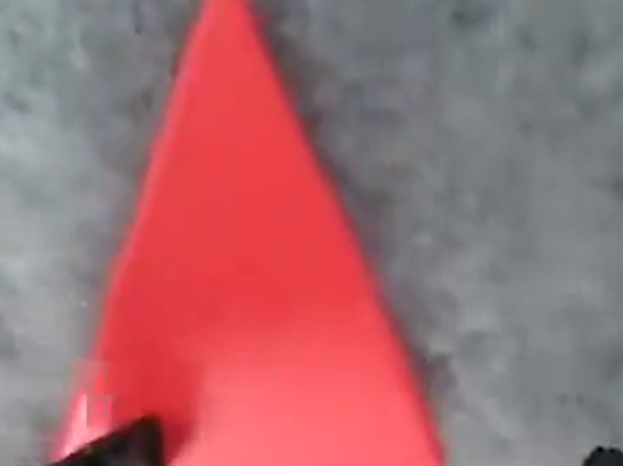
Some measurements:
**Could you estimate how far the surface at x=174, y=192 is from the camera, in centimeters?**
Around 12.1 cm

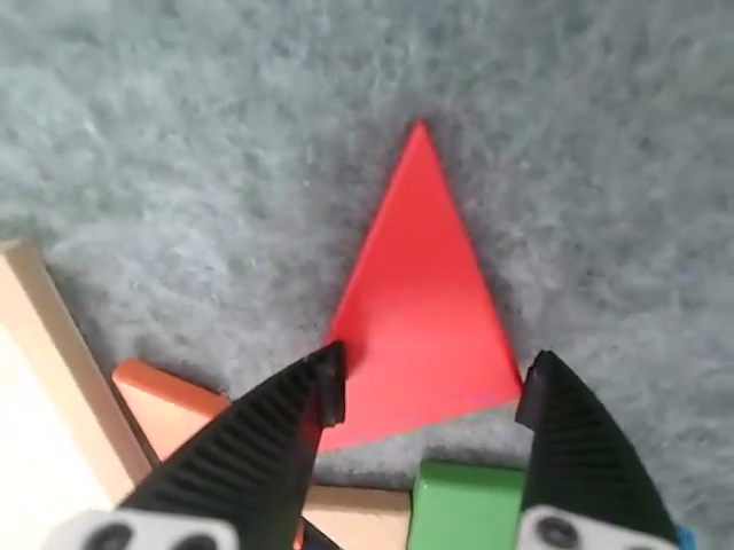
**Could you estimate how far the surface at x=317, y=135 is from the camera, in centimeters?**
Around 10.6 cm

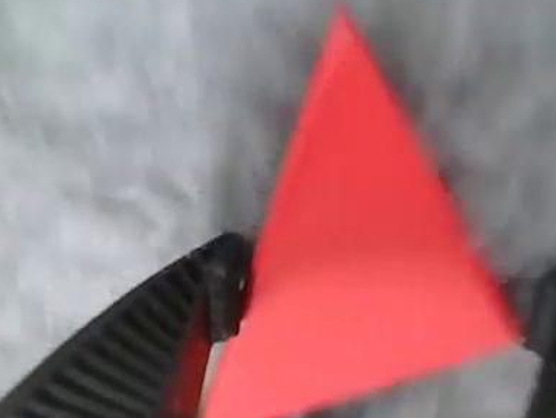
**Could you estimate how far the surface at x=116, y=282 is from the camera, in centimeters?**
Around 12.6 cm

